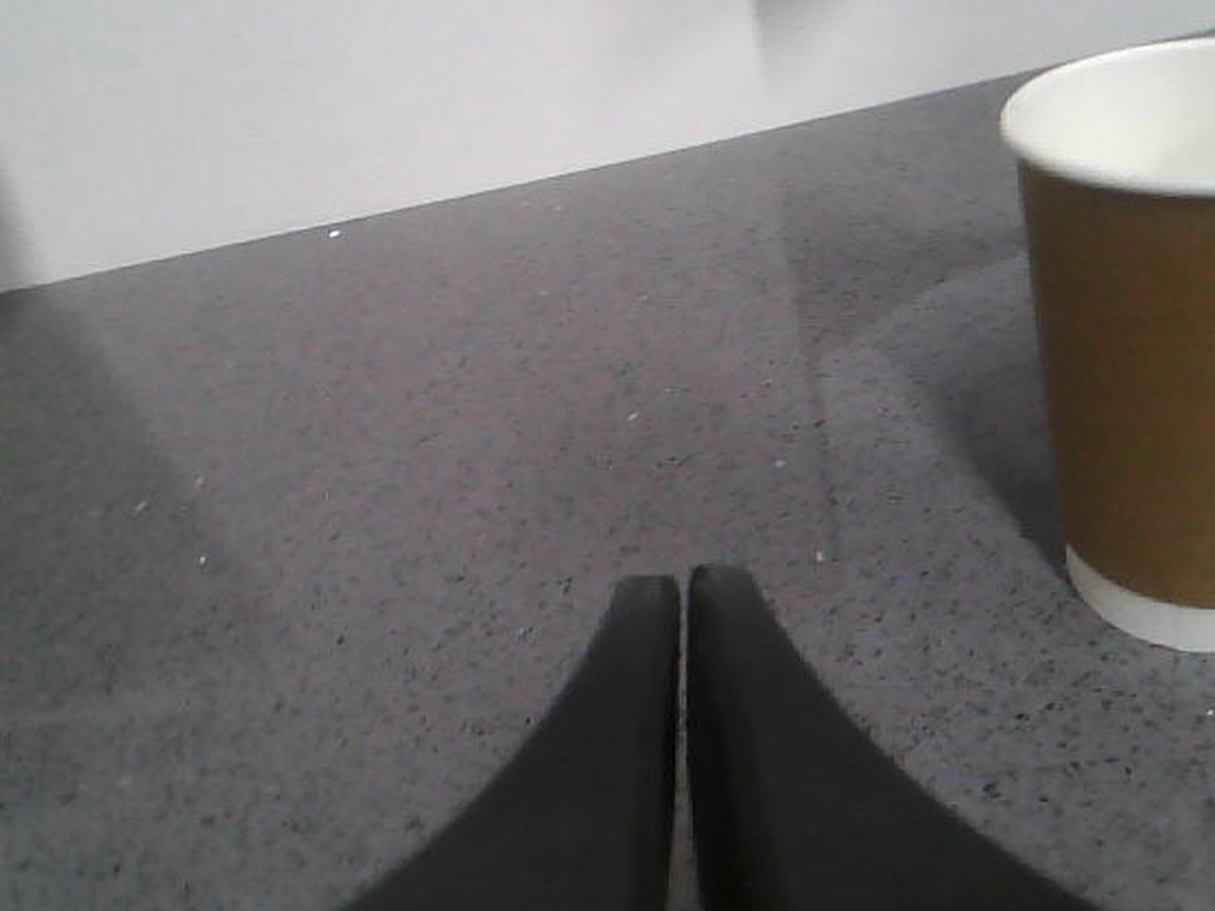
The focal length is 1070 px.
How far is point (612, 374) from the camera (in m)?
0.405
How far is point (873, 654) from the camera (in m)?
0.268
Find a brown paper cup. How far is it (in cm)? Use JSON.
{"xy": [1207, 330], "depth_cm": 21.3}
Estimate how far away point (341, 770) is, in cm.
26.2
